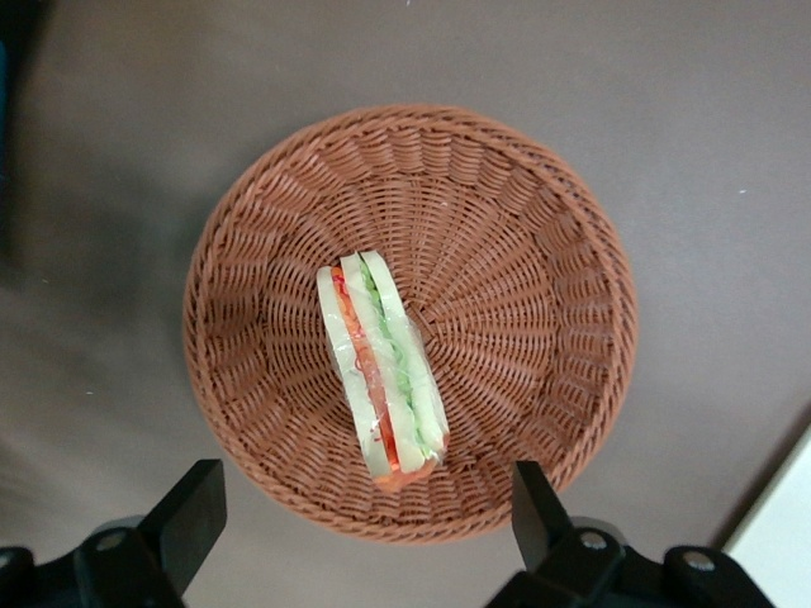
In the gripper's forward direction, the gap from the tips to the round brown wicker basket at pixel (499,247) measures 191 mm.
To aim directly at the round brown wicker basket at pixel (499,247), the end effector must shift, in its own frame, up.
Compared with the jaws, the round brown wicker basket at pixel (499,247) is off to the right.
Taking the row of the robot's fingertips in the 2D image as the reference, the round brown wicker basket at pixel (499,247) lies above it.
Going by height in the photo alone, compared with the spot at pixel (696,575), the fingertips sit higher.
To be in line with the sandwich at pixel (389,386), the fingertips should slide 2 mm right.
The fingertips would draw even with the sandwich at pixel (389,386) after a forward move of 115 mm.
